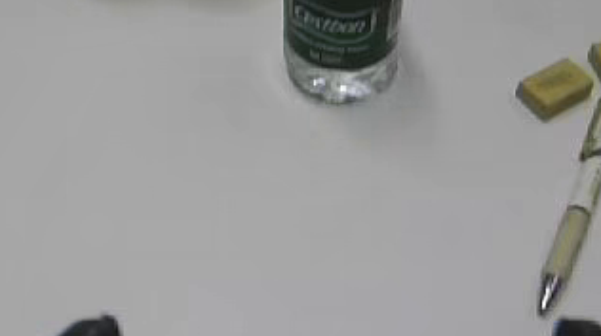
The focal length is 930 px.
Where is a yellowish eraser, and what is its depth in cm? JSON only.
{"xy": [562, 84], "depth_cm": 46.6}
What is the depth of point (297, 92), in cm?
47.6
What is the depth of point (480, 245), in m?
0.42
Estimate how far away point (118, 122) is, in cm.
46.1
